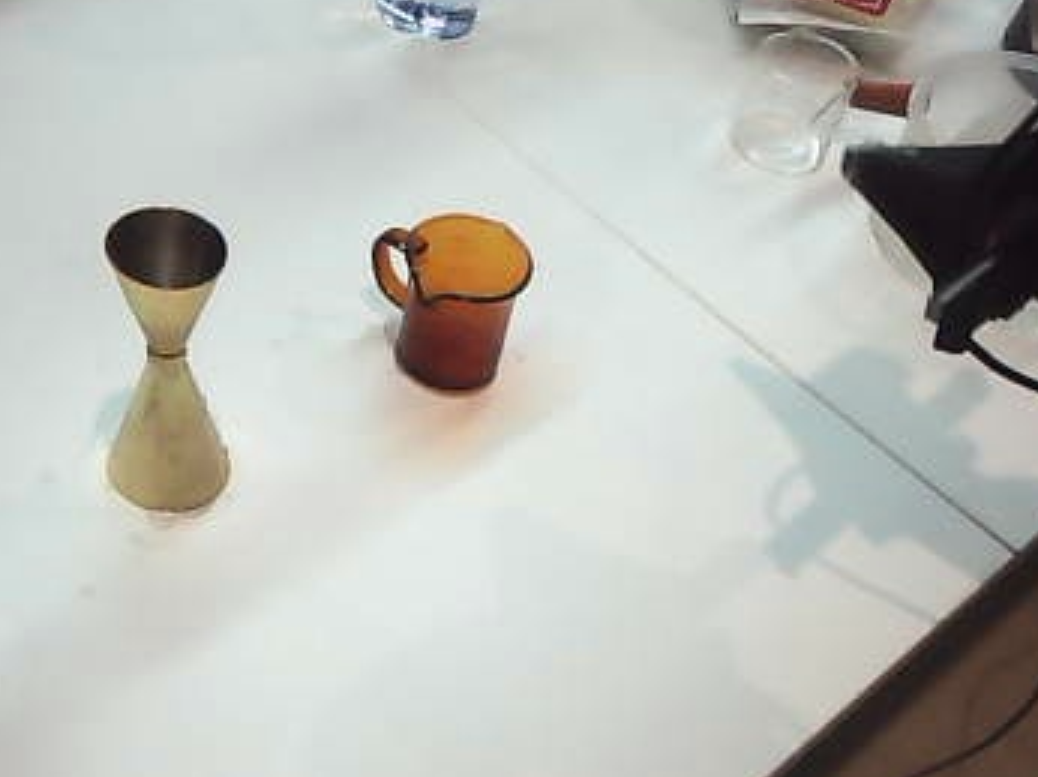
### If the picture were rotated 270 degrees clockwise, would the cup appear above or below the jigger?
above

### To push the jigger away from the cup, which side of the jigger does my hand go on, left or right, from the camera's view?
right

